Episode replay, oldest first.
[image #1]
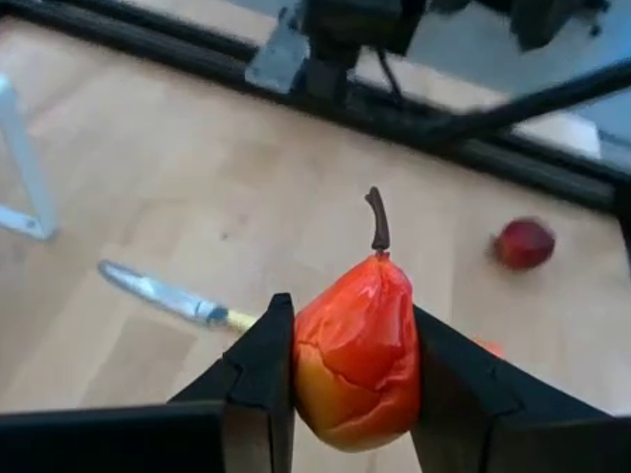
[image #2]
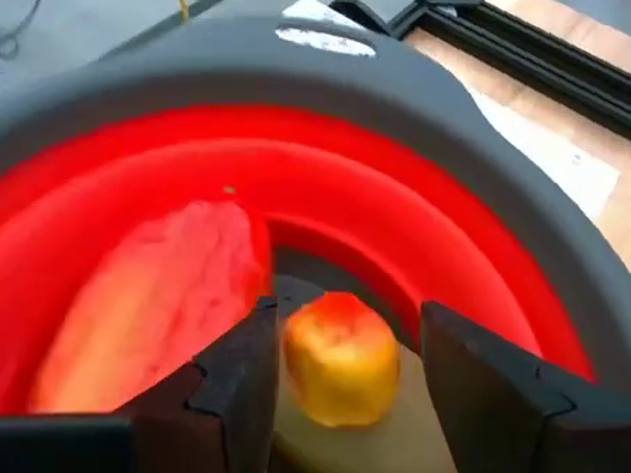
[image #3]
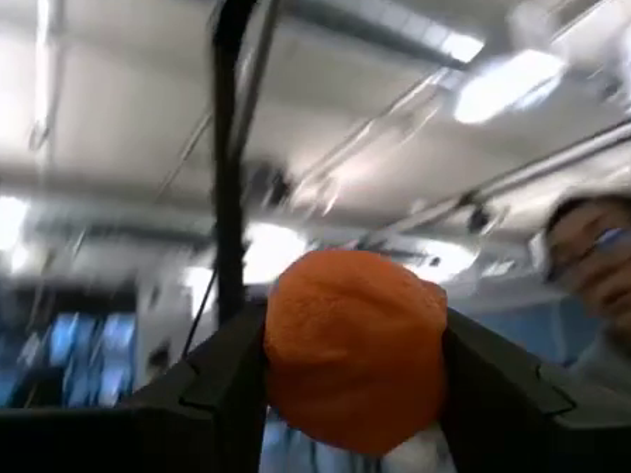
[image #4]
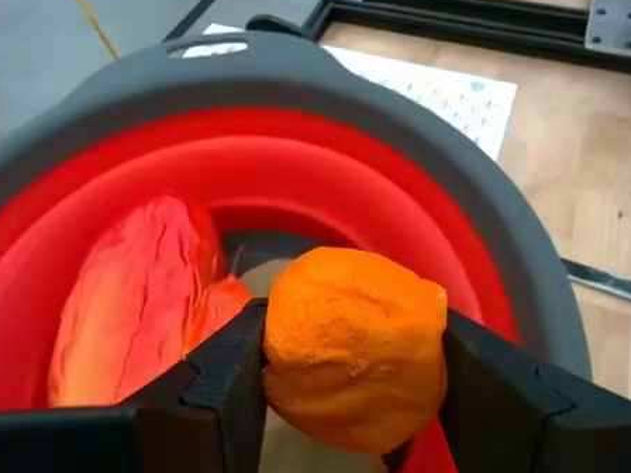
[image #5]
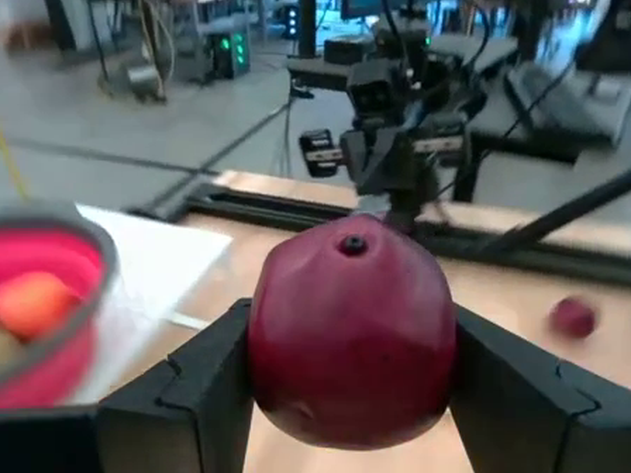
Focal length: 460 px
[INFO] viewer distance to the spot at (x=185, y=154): 327.8 centimeters
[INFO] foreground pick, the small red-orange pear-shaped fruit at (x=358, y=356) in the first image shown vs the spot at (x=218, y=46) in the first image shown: the small red-orange pear-shaped fruit at (x=358, y=356) in the first image shown
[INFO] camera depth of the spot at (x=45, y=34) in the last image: 533.8 centimeters
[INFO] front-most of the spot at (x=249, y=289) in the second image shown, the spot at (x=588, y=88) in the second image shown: the spot at (x=249, y=289) in the second image shown
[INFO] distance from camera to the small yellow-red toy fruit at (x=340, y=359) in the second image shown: 11.5 centimeters
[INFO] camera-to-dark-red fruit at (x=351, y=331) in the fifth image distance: 8.2 centimeters
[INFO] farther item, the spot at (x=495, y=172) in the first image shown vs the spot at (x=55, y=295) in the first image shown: the spot at (x=495, y=172) in the first image shown
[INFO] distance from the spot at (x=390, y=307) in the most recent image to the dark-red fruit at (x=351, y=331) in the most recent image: 0.8 centimeters
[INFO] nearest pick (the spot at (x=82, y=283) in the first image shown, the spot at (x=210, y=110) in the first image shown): the spot at (x=82, y=283) in the first image shown
